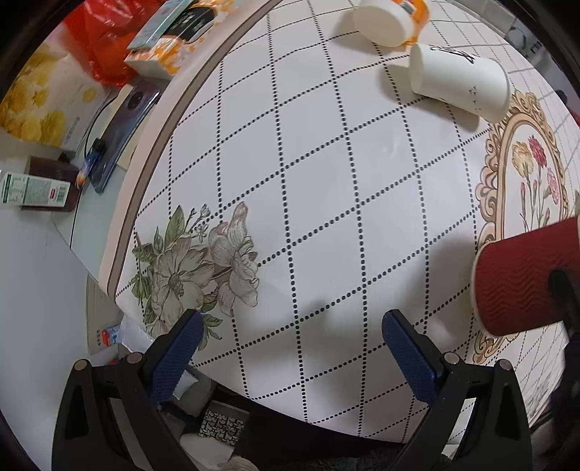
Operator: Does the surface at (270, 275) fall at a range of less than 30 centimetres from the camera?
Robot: Yes.
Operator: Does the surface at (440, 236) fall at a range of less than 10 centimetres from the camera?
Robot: No.
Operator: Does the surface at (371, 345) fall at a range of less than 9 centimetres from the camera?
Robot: No.
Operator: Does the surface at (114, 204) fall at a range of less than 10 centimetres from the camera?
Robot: No.
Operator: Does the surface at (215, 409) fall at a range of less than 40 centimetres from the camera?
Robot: No.
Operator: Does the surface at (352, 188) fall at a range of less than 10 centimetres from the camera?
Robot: No.
